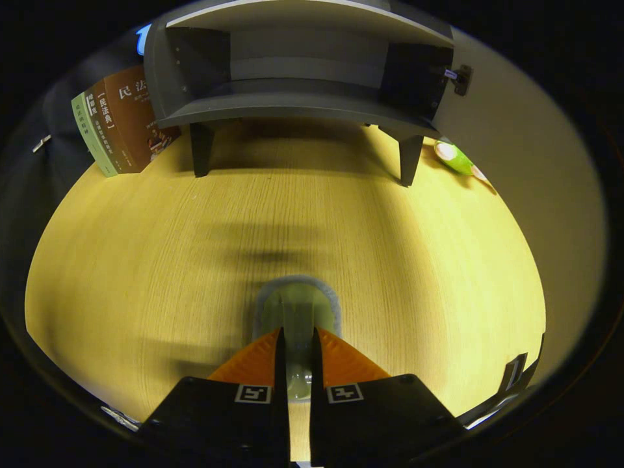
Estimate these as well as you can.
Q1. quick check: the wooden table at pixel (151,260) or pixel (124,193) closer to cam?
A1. The closer one is the wooden table at pixel (151,260).

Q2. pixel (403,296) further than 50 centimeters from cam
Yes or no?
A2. no

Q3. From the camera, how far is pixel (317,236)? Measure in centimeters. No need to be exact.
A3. Maybe 24 centimeters.

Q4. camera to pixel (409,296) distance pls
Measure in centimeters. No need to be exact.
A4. 20 centimeters or so.

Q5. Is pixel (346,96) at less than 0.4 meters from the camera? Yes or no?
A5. yes

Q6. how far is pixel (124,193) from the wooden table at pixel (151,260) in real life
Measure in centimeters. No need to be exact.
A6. The distance is about 19 centimeters.

